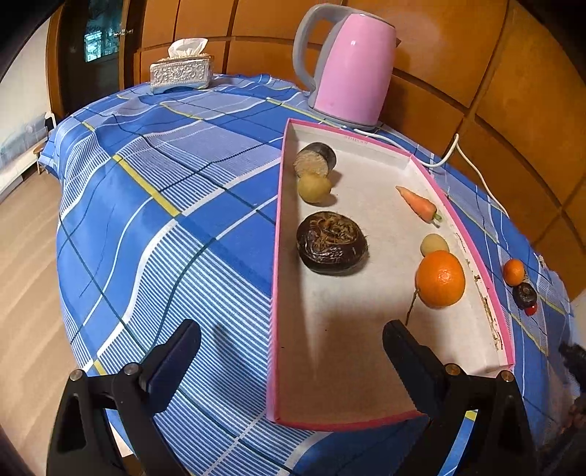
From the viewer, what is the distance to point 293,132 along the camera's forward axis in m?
0.26

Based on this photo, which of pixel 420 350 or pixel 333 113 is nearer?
pixel 420 350

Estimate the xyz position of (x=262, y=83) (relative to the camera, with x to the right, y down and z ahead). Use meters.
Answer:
(-0.082, -0.495, 0.507)

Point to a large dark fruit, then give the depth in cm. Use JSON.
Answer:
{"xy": [332, 242], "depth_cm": 13.6}

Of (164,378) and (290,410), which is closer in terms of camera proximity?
(164,378)

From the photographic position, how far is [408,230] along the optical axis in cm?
20.0

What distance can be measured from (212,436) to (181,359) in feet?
0.29

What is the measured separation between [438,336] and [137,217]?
255mm

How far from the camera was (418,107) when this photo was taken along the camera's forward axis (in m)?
0.39

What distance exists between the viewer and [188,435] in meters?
0.11

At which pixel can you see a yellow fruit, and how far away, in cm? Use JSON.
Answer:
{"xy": [314, 188], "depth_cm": 17.9}

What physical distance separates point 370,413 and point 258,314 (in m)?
0.09

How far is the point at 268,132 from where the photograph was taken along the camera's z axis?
28.4cm

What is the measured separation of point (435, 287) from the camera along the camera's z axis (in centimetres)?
12.9

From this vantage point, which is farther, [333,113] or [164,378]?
[333,113]

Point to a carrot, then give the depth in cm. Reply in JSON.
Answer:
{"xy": [419, 204], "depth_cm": 21.5}

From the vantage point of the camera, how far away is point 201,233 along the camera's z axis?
150 millimetres

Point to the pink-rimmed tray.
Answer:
(496, 308)

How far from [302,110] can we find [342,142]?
0.528 ft

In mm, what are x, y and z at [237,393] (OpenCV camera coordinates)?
(-35, 91, 126)

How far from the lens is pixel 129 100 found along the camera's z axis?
365mm
